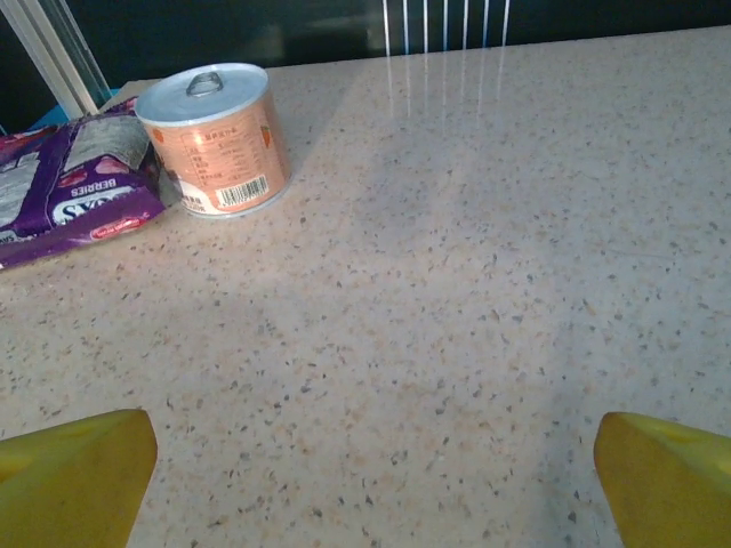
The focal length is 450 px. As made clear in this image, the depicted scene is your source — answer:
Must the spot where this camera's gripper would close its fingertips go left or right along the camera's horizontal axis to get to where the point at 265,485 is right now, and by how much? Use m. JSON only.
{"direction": "left", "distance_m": 0.036}

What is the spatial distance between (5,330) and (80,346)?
49 mm

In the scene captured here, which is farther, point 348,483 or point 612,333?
point 612,333

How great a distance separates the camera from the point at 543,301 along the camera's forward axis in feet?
0.644

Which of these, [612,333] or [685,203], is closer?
[612,333]

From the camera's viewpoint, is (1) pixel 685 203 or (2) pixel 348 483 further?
(1) pixel 685 203

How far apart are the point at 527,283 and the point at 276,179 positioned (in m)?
0.157

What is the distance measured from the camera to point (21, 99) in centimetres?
42.0

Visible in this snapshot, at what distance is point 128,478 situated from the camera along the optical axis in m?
0.086

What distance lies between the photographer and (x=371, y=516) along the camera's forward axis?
5.62 inches

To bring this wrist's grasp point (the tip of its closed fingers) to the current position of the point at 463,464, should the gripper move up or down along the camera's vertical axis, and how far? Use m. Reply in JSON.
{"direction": "down", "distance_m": 0.031}

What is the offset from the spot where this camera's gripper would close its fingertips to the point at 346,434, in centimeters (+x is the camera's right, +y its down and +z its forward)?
(-0.8, 2.5, 7.0)

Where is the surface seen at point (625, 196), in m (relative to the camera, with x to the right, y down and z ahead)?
(0.142, -0.042, 0.241)

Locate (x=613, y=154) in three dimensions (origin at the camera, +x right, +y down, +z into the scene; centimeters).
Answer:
(15.2, -7.3, 27.0)

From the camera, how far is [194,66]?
463 mm

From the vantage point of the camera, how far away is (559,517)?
0.136m

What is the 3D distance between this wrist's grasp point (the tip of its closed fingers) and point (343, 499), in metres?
0.068

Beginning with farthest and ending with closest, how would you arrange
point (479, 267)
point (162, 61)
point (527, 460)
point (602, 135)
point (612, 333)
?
1. point (162, 61)
2. point (602, 135)
3. point (479, 267)
4. point (612, 333)
5. point (527, 460)

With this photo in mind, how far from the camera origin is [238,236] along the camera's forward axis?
25.3 centimetres

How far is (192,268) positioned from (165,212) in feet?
0.207

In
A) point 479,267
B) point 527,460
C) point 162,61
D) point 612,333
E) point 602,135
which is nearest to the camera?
point 527,460

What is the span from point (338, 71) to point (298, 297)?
0.280m

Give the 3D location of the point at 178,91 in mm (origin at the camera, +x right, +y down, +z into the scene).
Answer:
(-108, -105, 255)

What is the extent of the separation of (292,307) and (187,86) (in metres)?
0.154

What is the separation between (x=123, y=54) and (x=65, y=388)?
1.334 ft

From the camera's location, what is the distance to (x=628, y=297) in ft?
0.632

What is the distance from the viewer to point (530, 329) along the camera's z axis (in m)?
0.187
